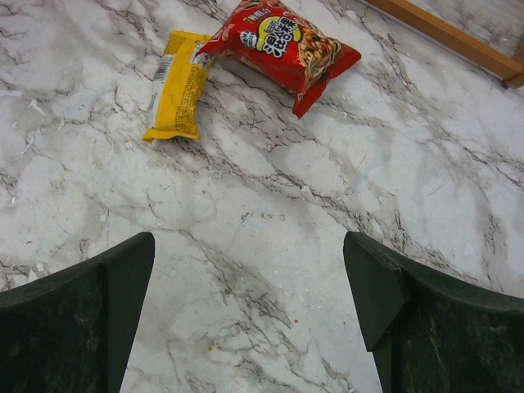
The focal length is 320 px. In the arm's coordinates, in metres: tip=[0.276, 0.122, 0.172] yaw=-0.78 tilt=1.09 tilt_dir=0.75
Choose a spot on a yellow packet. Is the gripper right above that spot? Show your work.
Yellow packet: at (178, 79)
Spot straight below the gripper: (239, 252)
Gap right in the image ≈ -0.058 m
Gap up in the image ≈ 0.154 m
Image right, in the arm's axes = (cos(yaw), sin(yaw)) = (cos(-0.78), sin(-0.78)) = (0.711, -0.703)
Image up, in the arm's axes = (-sin(yaw), cos(yaw)) = (0.703, 0.711)
Move = gap right × image right + gap up × image up = -0.058 × (0.711, -0.703) + 0.154 × (0.703, 0.711) = (0.067, 0.150) m
Target = tip + move = (0.276, 0.122) + (0.067, 0.150) = (0.343, 0.272) m
Distance to move = √(0.067² + 0.150²) = 0.164 m
Lined up (within 0.02 m)? 0.164 ≥ 0.02, so no
